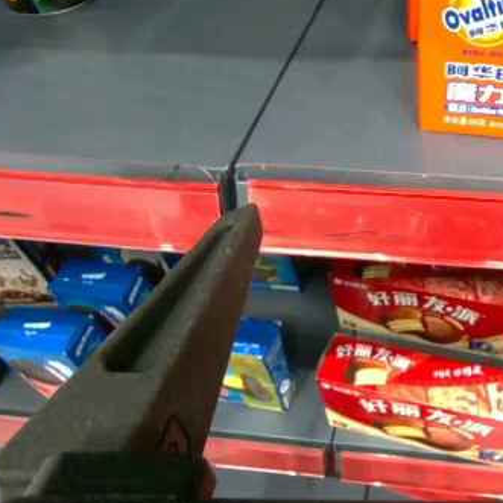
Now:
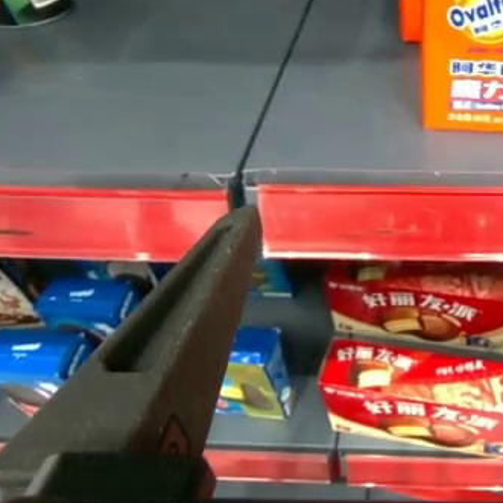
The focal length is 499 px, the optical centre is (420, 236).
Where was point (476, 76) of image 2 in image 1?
[471, 79]
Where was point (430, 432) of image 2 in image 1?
[425, 434]
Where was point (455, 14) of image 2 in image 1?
[449, 16]
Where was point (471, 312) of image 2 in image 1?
[474, 316]
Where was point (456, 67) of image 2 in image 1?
[451, 70]
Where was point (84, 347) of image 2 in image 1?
[92, 328]
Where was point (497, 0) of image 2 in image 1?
[492, 3]
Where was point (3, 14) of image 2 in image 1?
[26, 2]
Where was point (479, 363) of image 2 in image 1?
[477, 368]
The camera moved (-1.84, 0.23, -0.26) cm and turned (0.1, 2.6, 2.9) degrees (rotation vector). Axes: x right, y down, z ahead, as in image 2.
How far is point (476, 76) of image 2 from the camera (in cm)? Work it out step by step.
In image 1: (471, 79)
Lens distortion: small
Without the rotation = (471, 79) rotated by (-0.1, -2.6, -2.9) degrees = (440, 79)
Disparity in x = 440 - 476 = -36 px
Pixels from centre = 440 - 420 = 20 px
Depth = (focal length * move right - pixels from centre * move ahead) / disparity = (499 * (-1.84) - 20 * (-0.26)) / (-36) = (-918.16 - (-5.2)) / (-36) = -912.96 / (-36) = 25.4 cm
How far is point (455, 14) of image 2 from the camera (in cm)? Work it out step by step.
In image 1: (449, 16)
Lens distortion: small
Without the rotation = (449, 16) rotated by (-0.1, -2.6, -2.9) degrees = (415, 17)
Disparity in x = 415 - 455 = -40 px
Pixels from centre = 415 - 420 = -5 px
Depth = (focal length * move right - pixels from centre * move ahead) / disparity = (499 * (-1.84) - (-5) * (-0.26)) / (-40) = (-918.16 - 1.3) / (-40) = -919.46 / (-40) = 23.0 cm
